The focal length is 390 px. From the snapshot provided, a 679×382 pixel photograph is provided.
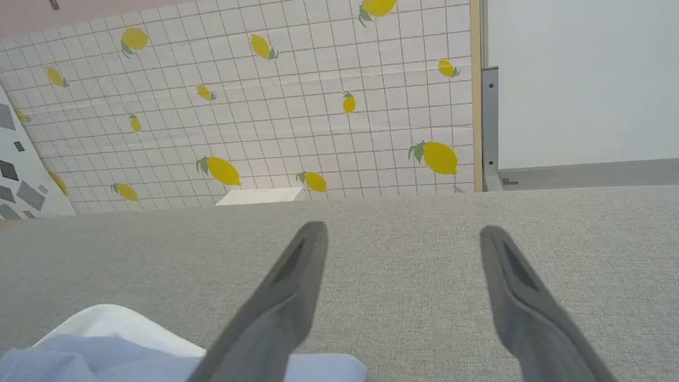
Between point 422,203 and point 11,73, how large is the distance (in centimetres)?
126.3

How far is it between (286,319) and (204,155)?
1107mm

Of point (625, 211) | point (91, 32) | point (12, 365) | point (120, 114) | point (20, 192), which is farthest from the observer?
point (20, 192)

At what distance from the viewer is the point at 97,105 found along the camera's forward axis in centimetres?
113.5

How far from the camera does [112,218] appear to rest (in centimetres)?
57.9

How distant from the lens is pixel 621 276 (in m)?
0.270

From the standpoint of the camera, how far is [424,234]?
0.373 meters

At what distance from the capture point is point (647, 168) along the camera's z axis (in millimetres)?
986

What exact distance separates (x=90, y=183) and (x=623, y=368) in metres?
1.430

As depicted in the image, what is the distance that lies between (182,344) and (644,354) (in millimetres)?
307

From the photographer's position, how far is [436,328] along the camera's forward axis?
0.868ft

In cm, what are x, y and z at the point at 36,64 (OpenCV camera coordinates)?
(-79.8, -33.6, 111.8)

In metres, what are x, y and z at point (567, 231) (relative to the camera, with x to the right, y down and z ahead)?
(0.210, 0.037, 0.334)

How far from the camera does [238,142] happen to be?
107.6 centimetres

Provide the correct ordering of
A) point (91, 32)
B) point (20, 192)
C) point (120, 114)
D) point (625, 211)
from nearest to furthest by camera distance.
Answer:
point (625, 211)
point (91, 32)
point (120, 114)
point (20, 192)

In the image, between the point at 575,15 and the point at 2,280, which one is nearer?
the point at 2,280

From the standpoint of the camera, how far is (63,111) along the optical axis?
117.3cm

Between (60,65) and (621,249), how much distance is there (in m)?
1.307

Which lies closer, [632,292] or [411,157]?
[632,292]

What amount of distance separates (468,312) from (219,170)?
97.4 centimetres

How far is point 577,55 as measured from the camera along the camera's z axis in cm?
91.4

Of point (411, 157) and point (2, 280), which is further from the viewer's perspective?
point (411, 157)

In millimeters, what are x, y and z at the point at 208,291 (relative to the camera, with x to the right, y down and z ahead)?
(-114, 89, 360)
